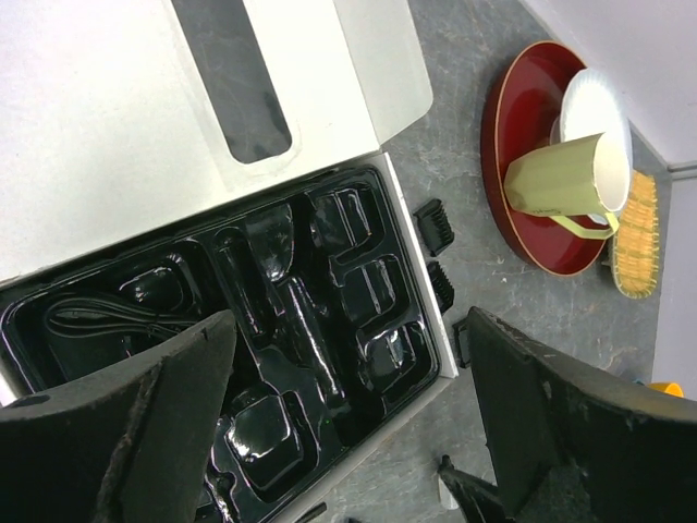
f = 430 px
gripper advance needed to reach the black moulded plastic tray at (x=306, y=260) (cm):
11.9
lateral move to align with the black moulded plastic tray (cm; positive means right):
-3.3
